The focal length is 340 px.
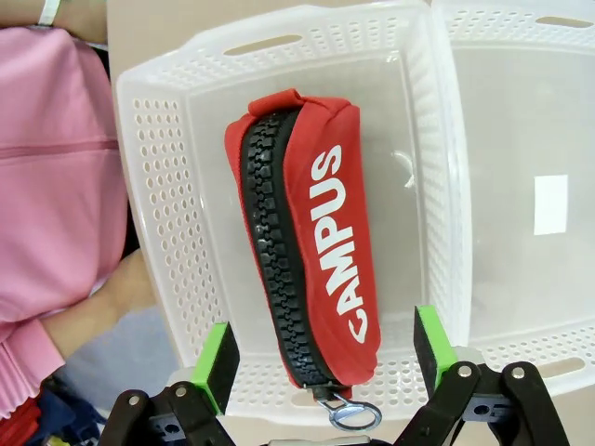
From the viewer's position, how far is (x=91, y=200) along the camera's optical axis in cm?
33.7

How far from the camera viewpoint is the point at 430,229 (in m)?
0.245

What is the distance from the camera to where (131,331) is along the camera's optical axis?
5.293ft

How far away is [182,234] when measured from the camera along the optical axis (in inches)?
10.39

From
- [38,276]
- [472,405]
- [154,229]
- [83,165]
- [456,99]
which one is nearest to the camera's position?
[472,405]

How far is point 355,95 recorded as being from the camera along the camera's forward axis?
9.53 inches

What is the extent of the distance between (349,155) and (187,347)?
0.650ft

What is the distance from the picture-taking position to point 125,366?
5.651ft

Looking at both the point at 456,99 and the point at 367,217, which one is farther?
the point at 367,217

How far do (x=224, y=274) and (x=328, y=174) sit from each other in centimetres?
15.0

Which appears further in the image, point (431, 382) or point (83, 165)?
point (83, 165)

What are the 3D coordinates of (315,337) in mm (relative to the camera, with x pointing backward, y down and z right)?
(-195, 66, 10)

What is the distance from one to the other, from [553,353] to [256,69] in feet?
1.167

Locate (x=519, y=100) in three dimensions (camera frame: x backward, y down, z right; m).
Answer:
(-0.214, -0.101, 0.175)

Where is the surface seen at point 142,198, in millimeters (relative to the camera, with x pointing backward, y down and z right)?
(-225, -22, -112)

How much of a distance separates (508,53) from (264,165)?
0.707 ft

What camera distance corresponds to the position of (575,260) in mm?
234

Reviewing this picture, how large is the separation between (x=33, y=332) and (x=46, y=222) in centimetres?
13.8

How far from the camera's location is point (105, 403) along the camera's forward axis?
6.333 ft

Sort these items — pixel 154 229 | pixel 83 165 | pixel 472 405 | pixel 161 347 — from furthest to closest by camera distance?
pixel 161 347
pixel 83 165
pixel 154 229
pixel 472 405

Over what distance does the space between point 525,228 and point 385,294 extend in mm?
136

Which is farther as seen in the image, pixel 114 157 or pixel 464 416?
pixel 114 157

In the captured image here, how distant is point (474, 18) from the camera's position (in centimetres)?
16.6
